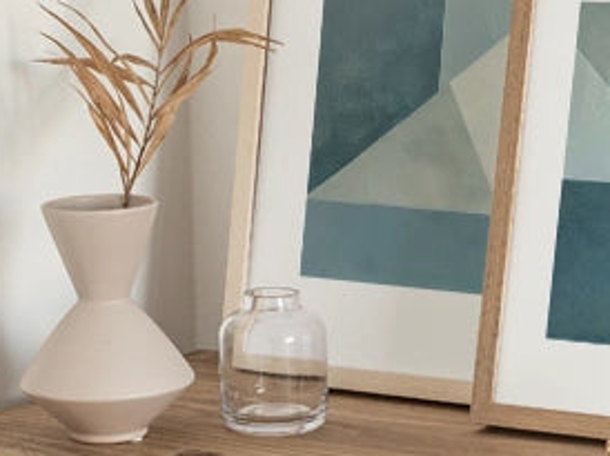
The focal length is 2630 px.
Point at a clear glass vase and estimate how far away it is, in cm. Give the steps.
Position in the image: (272, 365)
Edges: (270, 288), (274, 432)
Apparent size = √((274 − 270)² + (432 − 288)²) = 144 px
Physical size ≈ 13.8 cm
Depth = focal length × physical size / apparent size = 2630 × 13.8 / 144 = 252.0 cm
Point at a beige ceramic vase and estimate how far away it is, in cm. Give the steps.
Position in the image: (105, 328)
Edges: (99, 196), (110, 441)
Apparent size = √((110 − 99)² + (441 − 196)²) = 245 px
Physical size ≈ 22.8 cm
Depth = focal length × physical size / apparent size = 2630 × 22.8 / 245 = 244.8 cm
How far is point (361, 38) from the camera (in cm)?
269.4
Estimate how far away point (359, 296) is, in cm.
267.3
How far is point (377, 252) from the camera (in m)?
2.67
